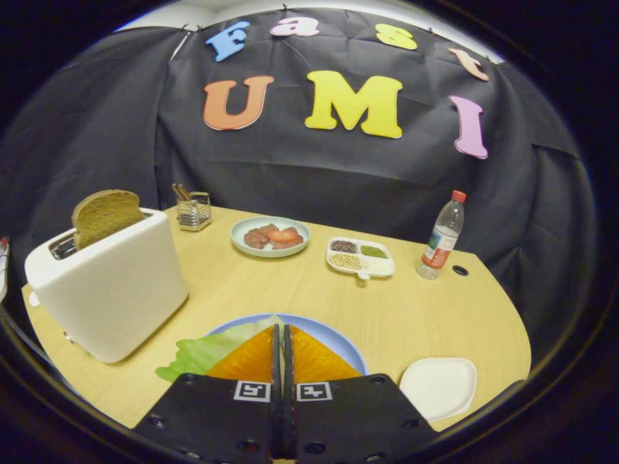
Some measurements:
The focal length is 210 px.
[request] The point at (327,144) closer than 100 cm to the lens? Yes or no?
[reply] yes
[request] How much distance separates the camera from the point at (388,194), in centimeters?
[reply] 70.2 cm
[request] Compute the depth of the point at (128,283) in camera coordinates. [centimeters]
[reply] 16.2 cm
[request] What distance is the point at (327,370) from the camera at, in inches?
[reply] 3.2 in
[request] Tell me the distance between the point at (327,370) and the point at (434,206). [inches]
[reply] 31.0 in
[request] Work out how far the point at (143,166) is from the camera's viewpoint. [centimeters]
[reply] 69.3 cm
